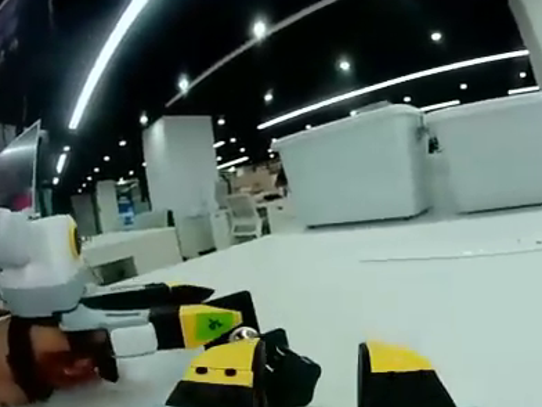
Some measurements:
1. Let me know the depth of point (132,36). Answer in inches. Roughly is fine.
The depth is 105 inches.
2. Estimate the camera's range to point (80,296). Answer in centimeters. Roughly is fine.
Estimated at 17 centimeters.
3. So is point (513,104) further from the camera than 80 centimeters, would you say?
no
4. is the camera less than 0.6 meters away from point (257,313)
yes
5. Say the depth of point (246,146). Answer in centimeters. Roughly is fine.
Looks like 502 centimeters.
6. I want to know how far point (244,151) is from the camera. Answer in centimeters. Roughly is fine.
Point (244,151) sits about 504 centimeters away.
